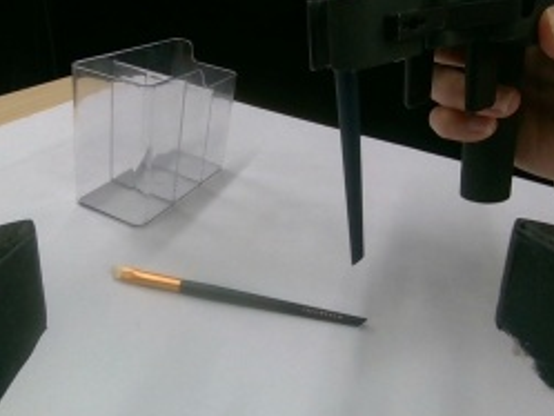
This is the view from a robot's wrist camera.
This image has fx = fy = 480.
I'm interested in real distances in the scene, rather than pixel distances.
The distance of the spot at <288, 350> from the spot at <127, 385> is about 8.4 cm.
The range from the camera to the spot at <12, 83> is 132.3 cm.
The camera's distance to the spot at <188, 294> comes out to 27.4 cm.
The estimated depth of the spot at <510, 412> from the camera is 25.0 cm.
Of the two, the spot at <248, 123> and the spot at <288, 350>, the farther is the spot at <248, 123>.
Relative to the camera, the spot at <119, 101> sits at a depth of 28.5 cm.
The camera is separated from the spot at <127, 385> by 21.4 cm.
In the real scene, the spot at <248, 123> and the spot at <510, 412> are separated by 36.3 cm, point to point.
